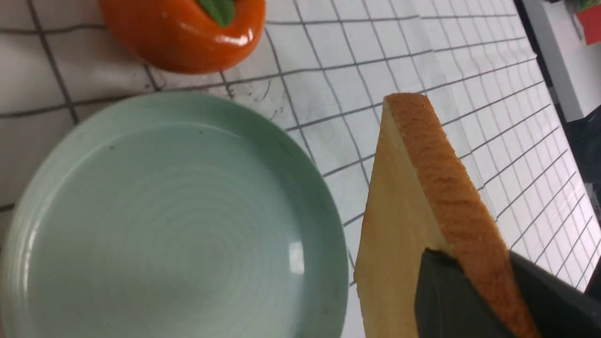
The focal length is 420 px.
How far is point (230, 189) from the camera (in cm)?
25.6
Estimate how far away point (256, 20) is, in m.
0.243
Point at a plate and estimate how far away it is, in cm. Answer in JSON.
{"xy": [164, 225], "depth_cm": 22.2}
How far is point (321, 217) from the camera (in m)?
0.291
